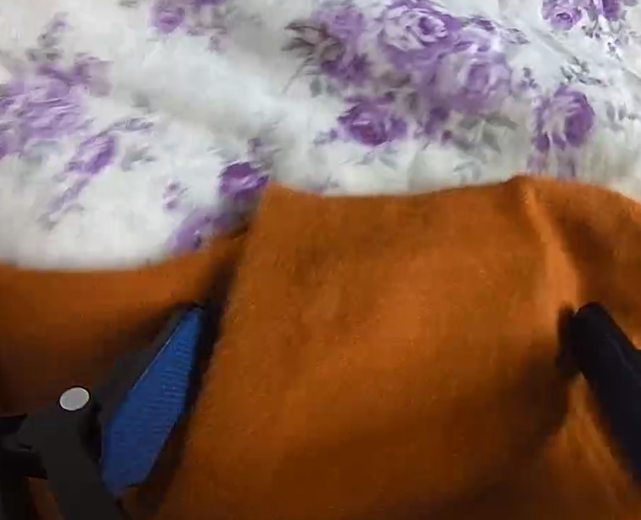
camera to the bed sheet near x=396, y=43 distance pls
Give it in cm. 12 centimetres
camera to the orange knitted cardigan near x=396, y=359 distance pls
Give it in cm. 9 centimetres
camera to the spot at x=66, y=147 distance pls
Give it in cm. 14 centimetres
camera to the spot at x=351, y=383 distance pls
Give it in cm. 9 centimetres
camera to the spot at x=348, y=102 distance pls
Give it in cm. 13 centimetres
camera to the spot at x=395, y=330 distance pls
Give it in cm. 9 centimetres
